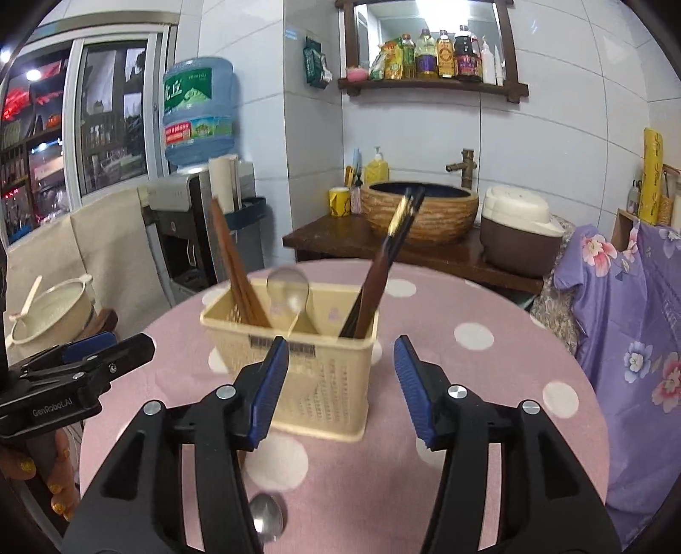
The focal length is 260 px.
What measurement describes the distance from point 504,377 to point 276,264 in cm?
86.7

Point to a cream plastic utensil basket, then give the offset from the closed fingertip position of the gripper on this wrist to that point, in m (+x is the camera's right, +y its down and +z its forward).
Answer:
(315, 375), offset (-0.021, 0.040, 0.060)

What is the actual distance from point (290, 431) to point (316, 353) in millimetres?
145

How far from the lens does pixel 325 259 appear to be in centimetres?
82.0

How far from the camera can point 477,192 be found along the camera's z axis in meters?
0.902

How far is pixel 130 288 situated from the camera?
76.9cm

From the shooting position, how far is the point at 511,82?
0.595 m

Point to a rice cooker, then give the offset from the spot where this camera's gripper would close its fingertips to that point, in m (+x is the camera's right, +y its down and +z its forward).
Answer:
(519,239), offset (0.402, -0.118, 0.358)

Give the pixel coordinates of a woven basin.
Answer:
[424, 213]

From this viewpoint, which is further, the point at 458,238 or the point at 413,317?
the point at 458,238

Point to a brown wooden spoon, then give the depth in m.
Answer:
(375, 281), 0.186 m

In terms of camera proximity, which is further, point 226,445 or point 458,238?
point 458,238

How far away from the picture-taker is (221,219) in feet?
0.736

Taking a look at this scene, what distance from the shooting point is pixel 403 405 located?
27.7 cm

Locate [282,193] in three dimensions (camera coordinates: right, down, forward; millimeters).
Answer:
(-198, -276, 844)

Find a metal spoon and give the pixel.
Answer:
(266, 522)

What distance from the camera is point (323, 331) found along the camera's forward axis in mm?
249

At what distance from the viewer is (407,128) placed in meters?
0.914

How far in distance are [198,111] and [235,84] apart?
8.90 inches

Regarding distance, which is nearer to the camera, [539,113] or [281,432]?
[281,432]

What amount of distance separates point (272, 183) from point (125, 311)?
760 millimetres

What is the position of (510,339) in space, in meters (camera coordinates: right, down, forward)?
(0.281, 0.106, 0.359)
